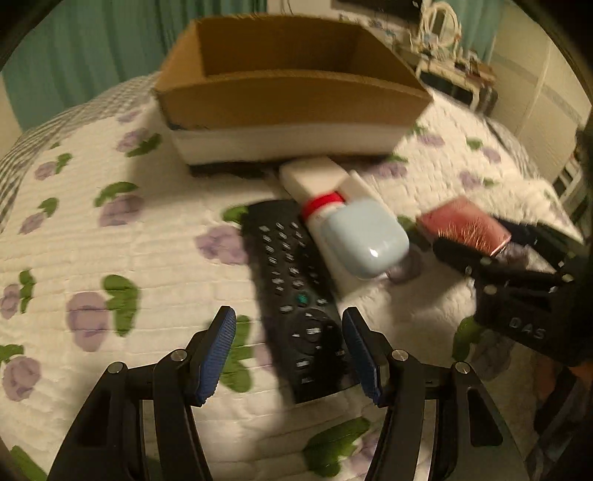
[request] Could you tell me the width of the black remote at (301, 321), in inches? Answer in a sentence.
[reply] To grasp the black remote at (301, 321), the gripper must open about 1.8 inches.
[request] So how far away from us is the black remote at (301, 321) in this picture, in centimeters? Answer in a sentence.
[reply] The black remote at (301, 321) has a depth from the camera of 12.6 centimeters.
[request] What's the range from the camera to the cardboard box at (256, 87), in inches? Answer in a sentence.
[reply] From the viewpoint of this photo, the cardboard box at (256, 87) is 4.6 inches away.
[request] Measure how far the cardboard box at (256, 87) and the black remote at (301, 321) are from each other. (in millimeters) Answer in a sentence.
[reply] The vector from the cardboard box at (256, 87) to the black remote at (301, 321) has a length of 148 millimeters.
